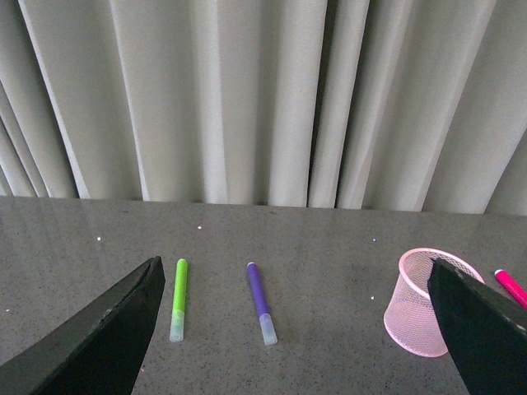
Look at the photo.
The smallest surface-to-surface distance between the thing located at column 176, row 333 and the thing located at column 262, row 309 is 88 millimeters.
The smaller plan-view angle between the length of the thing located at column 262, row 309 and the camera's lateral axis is 77°.
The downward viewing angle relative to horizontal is 30°.
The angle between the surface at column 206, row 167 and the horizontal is 87°.
